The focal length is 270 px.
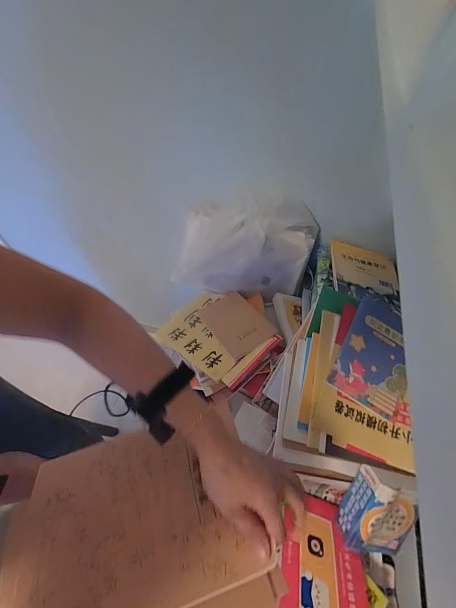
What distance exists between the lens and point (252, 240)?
672 mm

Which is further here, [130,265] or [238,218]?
[130,265]

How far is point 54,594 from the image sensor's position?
26.5 centimetres

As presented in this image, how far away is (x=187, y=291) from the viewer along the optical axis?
2.655 ft

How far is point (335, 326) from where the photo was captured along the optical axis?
53.9 centimetres

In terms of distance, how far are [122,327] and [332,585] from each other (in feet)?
1.68

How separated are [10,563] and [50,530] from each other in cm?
4.1

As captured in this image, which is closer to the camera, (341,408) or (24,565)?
(24,565)

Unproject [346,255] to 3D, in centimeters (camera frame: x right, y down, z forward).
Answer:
(31.3, -12.7, 72.5)

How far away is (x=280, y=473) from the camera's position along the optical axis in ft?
1.01

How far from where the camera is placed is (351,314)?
1.834 ft

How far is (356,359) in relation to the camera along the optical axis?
0.52 metres

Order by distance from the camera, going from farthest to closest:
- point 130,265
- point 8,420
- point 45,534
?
point 130,265, point 8,420, point 45,534

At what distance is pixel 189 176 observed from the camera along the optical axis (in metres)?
0.45

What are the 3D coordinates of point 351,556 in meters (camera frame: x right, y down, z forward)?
(0.208, 0.425, 0.462)

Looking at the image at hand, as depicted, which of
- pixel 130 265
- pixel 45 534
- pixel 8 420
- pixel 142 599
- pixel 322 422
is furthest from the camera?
pixel 130 265

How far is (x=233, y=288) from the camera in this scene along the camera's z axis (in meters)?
0.81

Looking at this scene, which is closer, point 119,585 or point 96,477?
point 119,585

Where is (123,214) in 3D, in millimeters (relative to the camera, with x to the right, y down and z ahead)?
(-241, -206, 635)

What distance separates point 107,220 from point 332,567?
31.86 inches

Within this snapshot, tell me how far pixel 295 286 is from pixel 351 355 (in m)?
0.31

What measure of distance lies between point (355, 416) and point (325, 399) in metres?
0.06

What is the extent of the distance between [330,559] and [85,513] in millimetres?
406
